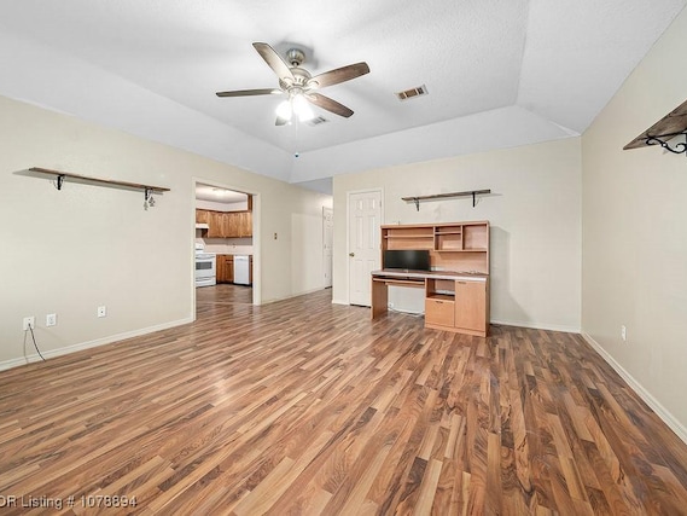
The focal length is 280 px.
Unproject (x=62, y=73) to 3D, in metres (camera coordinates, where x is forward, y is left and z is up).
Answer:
(2.65, 2.75, 1.80)

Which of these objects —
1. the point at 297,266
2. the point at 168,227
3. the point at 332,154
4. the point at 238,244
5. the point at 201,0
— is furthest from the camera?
the point at 238,244

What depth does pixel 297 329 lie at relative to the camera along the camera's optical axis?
4037mm

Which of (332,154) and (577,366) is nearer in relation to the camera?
(577,366)

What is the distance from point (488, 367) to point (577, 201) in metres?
2.74

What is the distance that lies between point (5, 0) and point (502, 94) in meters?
4.61

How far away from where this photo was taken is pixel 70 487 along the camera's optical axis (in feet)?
4.41

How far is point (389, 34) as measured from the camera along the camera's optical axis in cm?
244

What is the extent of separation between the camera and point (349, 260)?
5749 mm

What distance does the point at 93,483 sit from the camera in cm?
137

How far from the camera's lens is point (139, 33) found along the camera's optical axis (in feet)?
7.66

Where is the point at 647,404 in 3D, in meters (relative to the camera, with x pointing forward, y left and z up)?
(2.18, -2.25, -1.09)

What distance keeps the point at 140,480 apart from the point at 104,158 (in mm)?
3533

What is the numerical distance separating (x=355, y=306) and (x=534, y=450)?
13.2 ft

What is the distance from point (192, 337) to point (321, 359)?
1.86 m

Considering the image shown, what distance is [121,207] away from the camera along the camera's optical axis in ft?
11.4

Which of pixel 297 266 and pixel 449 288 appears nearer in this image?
pixel 449 288

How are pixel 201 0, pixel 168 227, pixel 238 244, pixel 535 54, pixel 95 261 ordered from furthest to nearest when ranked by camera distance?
pixel 238 244 > pixel 168 227 > pixel 95 261 > pixel 535 54 > pixel 201 0

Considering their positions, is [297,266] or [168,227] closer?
[168,227]

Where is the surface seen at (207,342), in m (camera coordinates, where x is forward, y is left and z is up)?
(3.45, 1.71, -1.05)

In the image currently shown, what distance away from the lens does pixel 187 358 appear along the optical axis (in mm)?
2965

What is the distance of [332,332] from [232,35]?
3.40m

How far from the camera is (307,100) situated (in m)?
2.84
